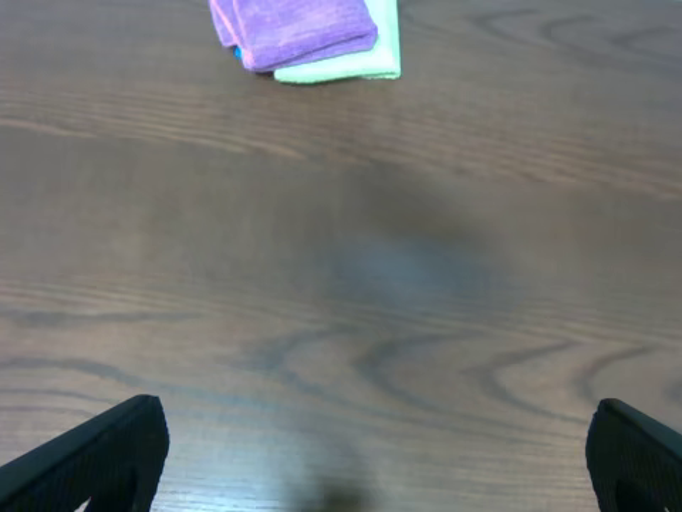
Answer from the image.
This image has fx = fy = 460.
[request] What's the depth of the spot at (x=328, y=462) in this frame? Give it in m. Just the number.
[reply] 0.390
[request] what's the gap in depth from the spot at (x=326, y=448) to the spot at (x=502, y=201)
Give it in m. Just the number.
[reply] 0.100
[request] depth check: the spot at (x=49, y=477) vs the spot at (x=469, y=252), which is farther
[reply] spot at (x=469, y=252)
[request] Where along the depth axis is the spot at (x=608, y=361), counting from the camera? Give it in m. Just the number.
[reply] 0.429
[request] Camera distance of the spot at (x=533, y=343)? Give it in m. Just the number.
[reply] 0.435
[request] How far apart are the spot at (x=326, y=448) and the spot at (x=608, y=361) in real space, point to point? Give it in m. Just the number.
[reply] 0.282
